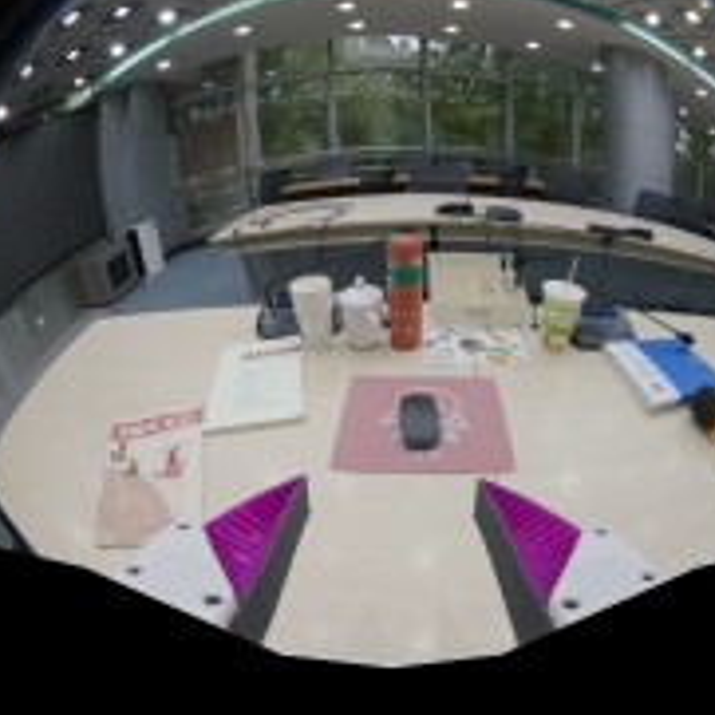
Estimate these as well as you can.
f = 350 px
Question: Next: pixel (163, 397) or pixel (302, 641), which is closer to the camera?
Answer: pixel (302, 641)

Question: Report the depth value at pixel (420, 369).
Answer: 63.5 cm

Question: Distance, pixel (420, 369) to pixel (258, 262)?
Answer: 199.3 cm

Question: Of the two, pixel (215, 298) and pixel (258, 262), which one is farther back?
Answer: pixel (215, 298)

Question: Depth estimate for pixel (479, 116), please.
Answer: 406.6 cm

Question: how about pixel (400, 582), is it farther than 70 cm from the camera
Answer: no

